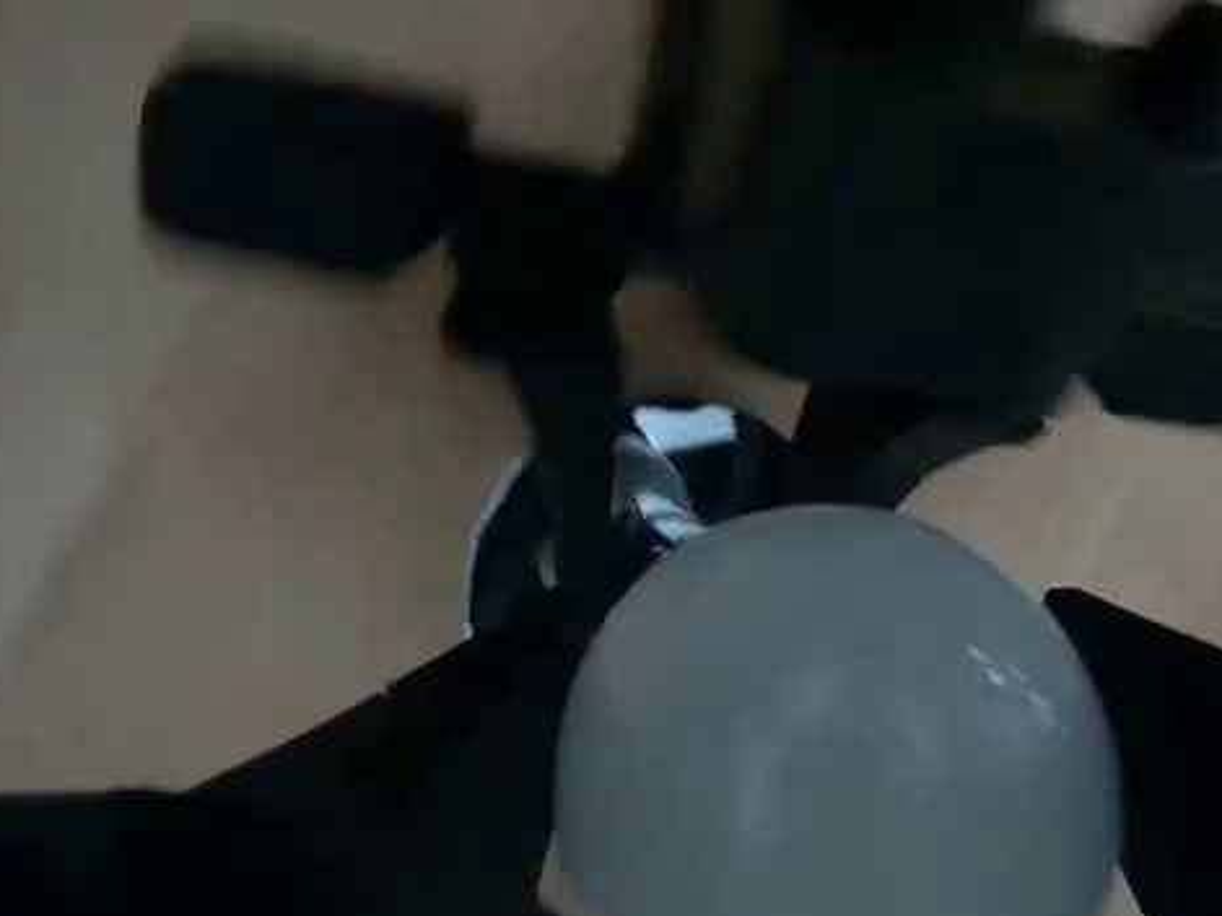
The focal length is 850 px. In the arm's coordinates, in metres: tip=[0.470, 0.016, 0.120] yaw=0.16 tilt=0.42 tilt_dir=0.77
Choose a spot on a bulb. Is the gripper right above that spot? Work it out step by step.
Bulb: at (834, 740)
Going straight down, the gripper lands at: (818, 615)
Offset right in the image ≈ -0.011 m
Offset up in the image ≈ -0.002 m
Image right, in the arm's axes = (cos(yaw), sin(yaw)) = (cos(0.16), sin(0.16)) = (0.987, 0.159)
Image up, in the arm's axes = (-sin(yaw), cos(yaw)) = (-0.159, 0.987)
Move = offset right · image right + offset up · image up = -0.011 · (0.987, 0.159) + (-0.002) · (-0.159, 0.987) = (-0.011, -0.004) m
New position = tip + move = (0.470, 0.016) + (-0.011, -0.004) = (0.459, 0.012) m
Distance to move = √((-0.011)² + (-0.004)²) = 0.012 m
Lined up (within 0.02 m)? 0.012 < 0.02, so yes
